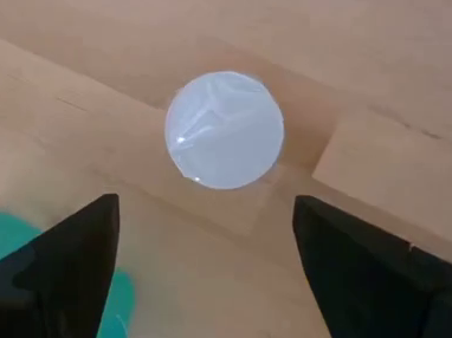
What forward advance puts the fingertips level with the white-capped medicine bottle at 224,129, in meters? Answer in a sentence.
The approach depth from the fingertips to the white-capped medicine bottle at 224,129 is about 0.044 meters.
